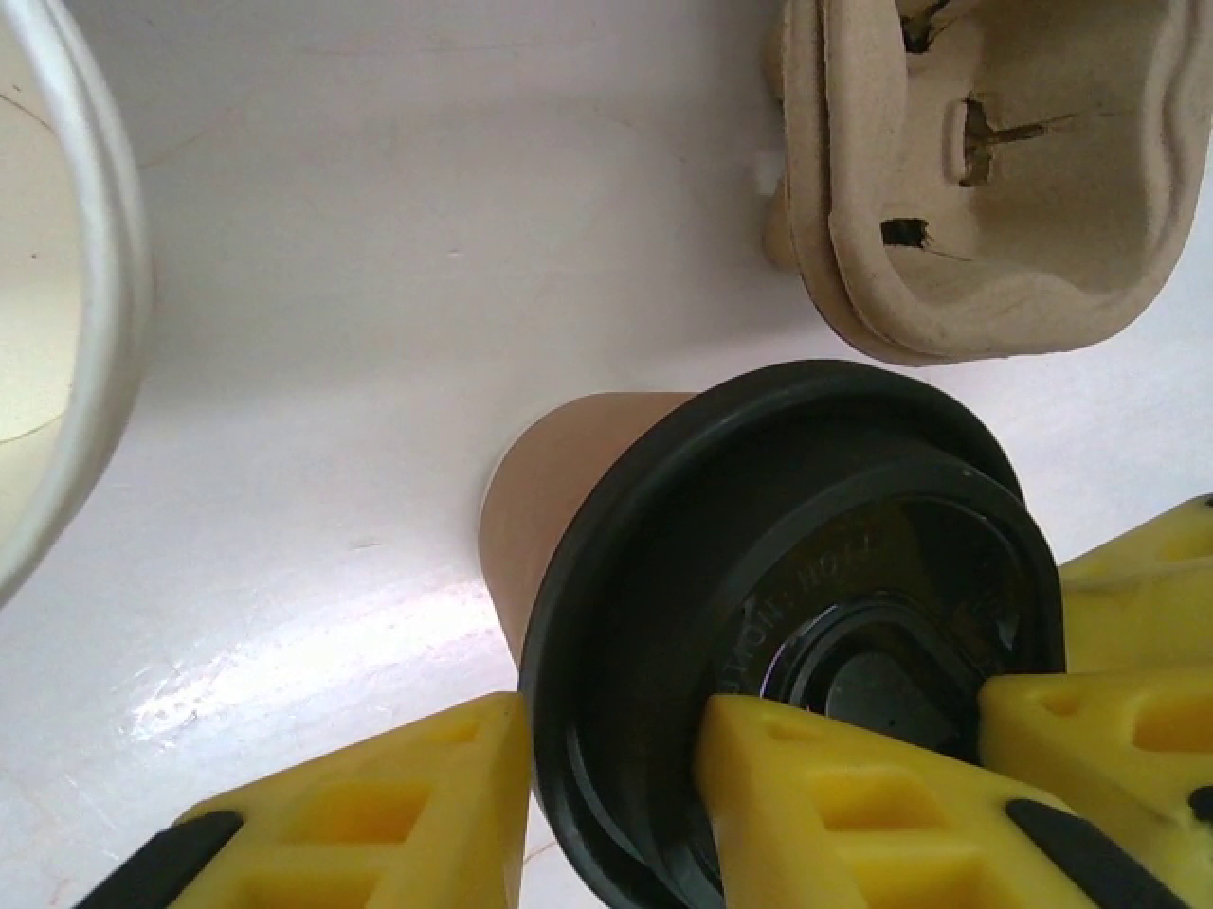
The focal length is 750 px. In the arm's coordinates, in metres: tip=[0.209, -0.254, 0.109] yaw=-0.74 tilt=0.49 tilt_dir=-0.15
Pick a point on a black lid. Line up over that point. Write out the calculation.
Black lid: pixel (796, 569)
Spot straight below the gripper: (620, 730)
Gap right in the image ≈ 0.019 m
Gap up in the image ≈ 0.021 m
Image right, in the arm's axes = (cos(yaw), sin(yaw)) = (cos(-0.74), sin(-0.74)) = (0.738, -0.674)
Image up, in the arm's axes = (-sin(yaw), cos(yaw)) = (0.674, 0.738)
Move = gap right * image right + gap up * image up = 0.019 * (0.738, -0.674) + 0.021 * (0.674, 0.738) = (0.028, 0.003) m
Goal = tip + move = (0.209, -0.254) + (0.028, 0.003) = (0.237, -0.251) m
Length of the move = sqrt(0.028^2 + 0.003^2) = 0.028 m
Lined up to begin with (within 0.02 m)? 0.028 >= 0.02, so no
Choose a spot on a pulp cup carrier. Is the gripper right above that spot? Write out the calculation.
Pulp cup carrier: pixel (986, 173)
Spot straight below the gripper: (620, 730)
Gap right in the image ≈ 0.139 m
Gap up in the image ≈ 0.086 m
Image right, in the arm's axes = (cos(yaw), sin(yaw)) = (cos(-0.74), sin(-0.74)) = (0.738, -0.674)
Image up, in the arm's axes = (-sin(yaw), cos(yaw)) = (0.674, 0.738)
Move = gap right * image right + gap up * image up = 0.139 * (0.738, -0.674) + 0.086 * (0.674, 0.738) = (0.161, -0.030) m
Goal = tip + move = (0.209, -0.254) + (0.161, -0.030) = (0.370, -0.284) m
Length of the move = sqrt(0.161^2 + (-0.030)^2) = 0.164 m
Lined up (within 0.02 m)? 0.164 >= 0.02, so no
